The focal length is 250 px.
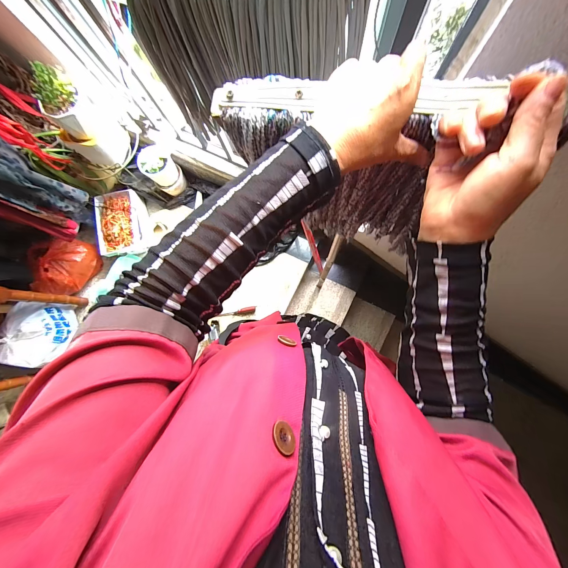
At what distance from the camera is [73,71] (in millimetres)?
765

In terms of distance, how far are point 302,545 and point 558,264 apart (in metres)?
2.007

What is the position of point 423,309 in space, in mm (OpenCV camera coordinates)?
(140, 25, 252)

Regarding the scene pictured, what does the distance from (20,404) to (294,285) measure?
1.007 m

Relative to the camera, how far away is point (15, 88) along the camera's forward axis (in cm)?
86.1

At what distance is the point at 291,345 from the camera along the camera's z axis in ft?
0.805

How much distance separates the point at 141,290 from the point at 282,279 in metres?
0.955

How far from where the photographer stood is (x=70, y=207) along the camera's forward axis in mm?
956

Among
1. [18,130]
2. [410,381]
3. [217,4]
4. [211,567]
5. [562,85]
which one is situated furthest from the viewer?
[18,130]

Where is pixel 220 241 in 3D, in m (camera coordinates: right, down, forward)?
(-0.051, -0.034, 0.203)

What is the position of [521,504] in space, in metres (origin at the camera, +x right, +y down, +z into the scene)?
(0.185, 0.171, 0.195)

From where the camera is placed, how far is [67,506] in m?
0.111

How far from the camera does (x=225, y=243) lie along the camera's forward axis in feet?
0.669

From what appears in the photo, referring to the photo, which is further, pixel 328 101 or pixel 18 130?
pixel 18 130

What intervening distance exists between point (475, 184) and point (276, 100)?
0.196m

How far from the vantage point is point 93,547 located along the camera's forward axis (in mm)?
115

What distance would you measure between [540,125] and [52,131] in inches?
53.99

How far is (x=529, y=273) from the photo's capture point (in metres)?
1.569

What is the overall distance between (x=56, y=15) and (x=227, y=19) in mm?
713

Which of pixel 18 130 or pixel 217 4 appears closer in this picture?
pixel 217 4

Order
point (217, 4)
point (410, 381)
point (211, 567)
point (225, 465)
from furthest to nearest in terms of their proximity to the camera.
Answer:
1. point (217, 4)
2. point (410, 381)
3. point (225, 465)
4. point (211, 567)

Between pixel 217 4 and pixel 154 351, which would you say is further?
pixel 217 4

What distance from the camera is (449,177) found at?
221 millimetres
